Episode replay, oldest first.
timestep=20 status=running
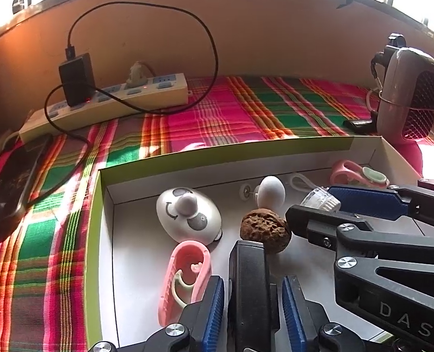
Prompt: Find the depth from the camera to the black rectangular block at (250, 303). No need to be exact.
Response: 9 centimeters

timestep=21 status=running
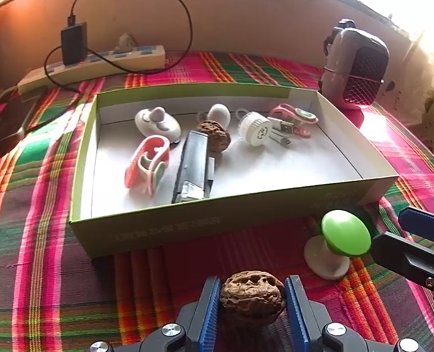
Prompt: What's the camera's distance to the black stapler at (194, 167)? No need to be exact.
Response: 15 centimeters

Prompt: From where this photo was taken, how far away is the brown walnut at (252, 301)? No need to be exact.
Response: 9 centimeters

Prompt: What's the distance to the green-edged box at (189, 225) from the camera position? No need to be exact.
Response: 13 centimeters

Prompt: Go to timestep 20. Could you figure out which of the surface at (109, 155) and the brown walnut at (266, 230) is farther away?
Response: The surface at (109, 155)

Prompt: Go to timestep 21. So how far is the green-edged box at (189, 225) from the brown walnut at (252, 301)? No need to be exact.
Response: 5 centimeters

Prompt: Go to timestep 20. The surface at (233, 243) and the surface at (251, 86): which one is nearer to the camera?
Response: The surface at (233, 243)

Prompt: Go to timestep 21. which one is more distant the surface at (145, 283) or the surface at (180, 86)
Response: The surface at (180, 86)

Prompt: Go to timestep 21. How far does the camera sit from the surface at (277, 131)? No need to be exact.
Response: 23 centimeters

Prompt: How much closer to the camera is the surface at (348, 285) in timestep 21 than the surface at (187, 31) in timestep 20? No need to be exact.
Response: 23 centimeters

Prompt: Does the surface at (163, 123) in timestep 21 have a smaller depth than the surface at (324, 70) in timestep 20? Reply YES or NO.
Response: YES

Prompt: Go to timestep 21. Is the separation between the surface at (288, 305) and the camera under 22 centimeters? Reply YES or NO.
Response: YES

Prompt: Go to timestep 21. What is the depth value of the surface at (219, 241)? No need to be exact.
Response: 14 centimeters

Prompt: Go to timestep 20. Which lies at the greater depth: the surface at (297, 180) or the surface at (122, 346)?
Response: The surface at (297, 180)

